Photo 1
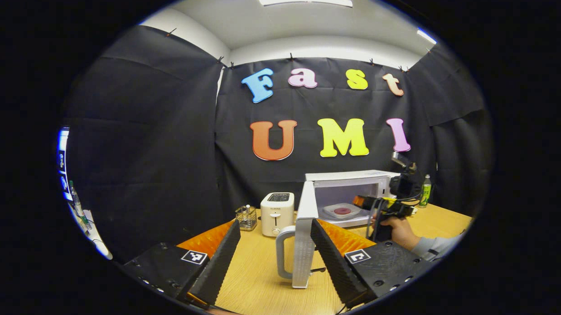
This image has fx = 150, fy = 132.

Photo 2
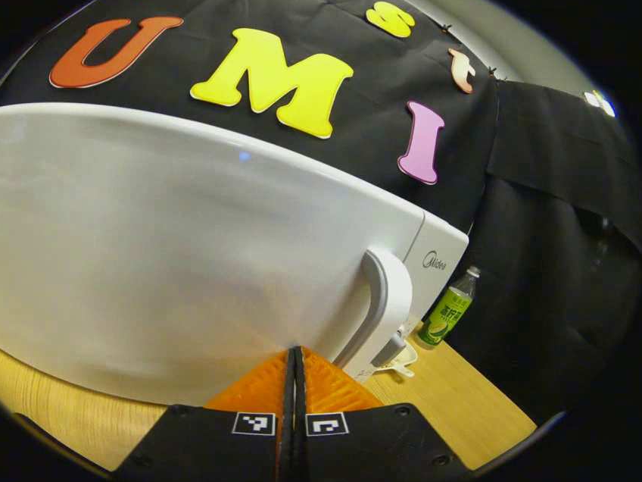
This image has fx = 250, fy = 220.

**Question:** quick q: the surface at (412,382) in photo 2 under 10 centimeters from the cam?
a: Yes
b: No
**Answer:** b

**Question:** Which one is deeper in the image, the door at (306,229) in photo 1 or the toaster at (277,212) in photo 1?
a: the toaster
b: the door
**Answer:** a

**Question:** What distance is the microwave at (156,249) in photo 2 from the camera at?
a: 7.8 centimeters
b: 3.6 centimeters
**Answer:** a

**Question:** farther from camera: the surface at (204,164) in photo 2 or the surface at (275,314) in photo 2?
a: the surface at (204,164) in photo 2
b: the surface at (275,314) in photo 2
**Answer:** b

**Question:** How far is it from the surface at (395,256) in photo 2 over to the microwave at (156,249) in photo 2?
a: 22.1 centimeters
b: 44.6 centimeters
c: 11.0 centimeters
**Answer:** c

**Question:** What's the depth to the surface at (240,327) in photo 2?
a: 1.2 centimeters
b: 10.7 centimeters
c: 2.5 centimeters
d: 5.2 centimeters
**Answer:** b

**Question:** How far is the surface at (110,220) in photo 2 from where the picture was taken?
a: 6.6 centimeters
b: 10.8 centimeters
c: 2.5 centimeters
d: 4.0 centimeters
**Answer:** a

